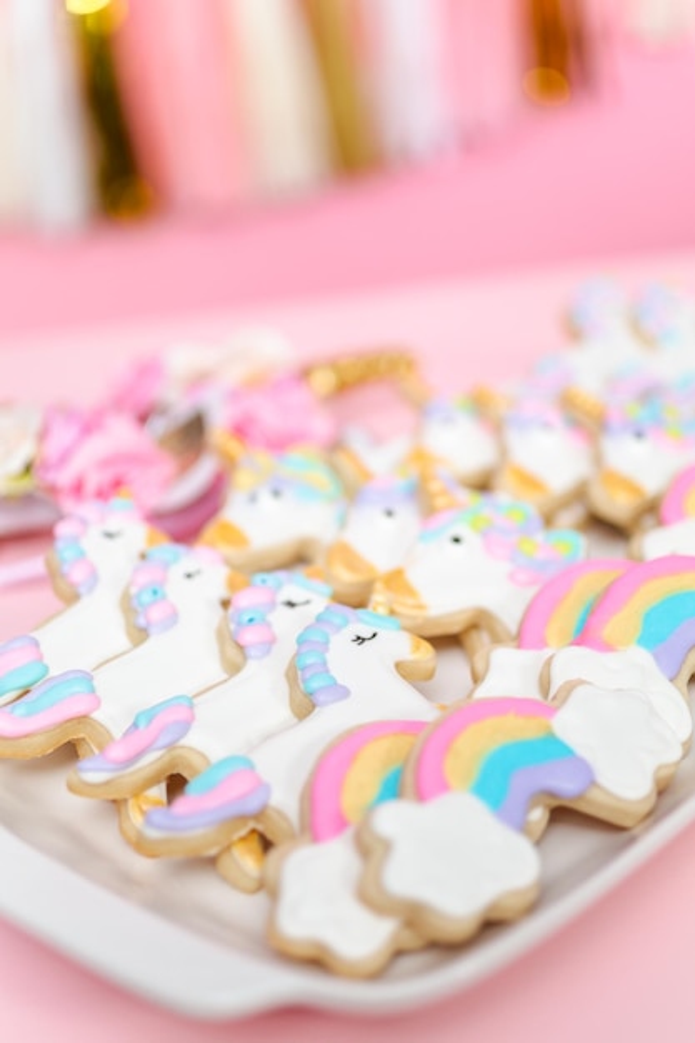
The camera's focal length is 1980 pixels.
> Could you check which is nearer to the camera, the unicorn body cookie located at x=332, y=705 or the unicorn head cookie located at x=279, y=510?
the unicorn body cookie
